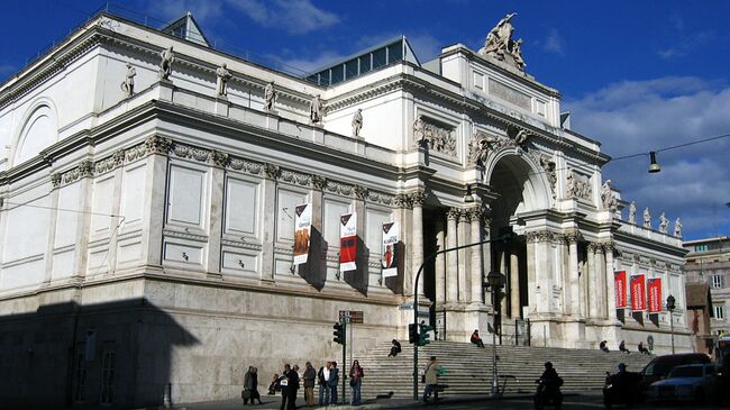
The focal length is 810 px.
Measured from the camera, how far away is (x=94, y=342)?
33.7 meters

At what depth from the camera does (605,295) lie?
189ft

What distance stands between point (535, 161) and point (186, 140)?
86.2 feet

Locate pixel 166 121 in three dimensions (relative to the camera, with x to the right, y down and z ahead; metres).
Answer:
(-8.35, -3.50, 34.22)

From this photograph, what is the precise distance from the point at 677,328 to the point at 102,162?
51316 mm

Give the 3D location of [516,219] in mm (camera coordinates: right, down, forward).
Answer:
(10141, 980, 54531)

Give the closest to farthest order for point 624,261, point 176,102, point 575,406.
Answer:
point 575,406 → point 176,102 → point 624,261

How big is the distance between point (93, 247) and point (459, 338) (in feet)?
64.6

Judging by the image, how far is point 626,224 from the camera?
65750 millimetres

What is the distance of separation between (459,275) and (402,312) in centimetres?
487

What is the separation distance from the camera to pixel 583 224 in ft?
184

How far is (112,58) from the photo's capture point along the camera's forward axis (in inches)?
1551

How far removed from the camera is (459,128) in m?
47.7

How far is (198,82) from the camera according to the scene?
43.3 meters

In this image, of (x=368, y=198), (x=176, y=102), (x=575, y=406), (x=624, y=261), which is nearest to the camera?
(x=575, y=406)

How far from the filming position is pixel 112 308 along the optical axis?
33.4 m

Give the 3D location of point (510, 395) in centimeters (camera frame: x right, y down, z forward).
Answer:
(605, 795, 3381)

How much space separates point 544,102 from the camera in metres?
56.2

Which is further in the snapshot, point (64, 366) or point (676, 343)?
point (676, 343)

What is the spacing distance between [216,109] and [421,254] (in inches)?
524

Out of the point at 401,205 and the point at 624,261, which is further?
the point at 624,261

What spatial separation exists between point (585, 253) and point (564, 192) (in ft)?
16.8
